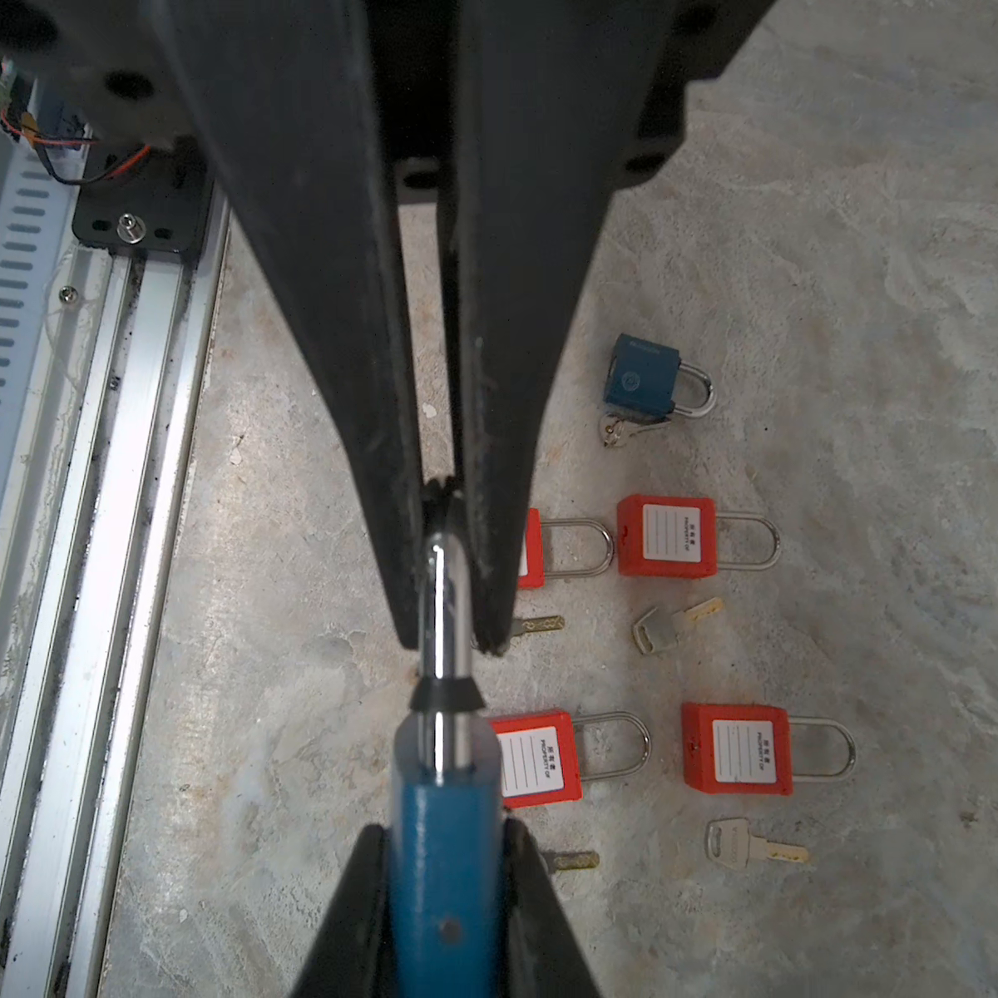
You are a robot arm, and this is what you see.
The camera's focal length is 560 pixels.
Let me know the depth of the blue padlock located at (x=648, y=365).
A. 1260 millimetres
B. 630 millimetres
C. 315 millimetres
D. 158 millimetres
C
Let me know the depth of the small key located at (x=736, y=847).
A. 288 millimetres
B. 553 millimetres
A
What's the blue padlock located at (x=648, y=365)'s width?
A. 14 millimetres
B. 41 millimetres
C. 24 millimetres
B
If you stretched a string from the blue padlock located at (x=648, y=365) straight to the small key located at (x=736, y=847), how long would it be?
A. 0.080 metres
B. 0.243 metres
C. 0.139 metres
B
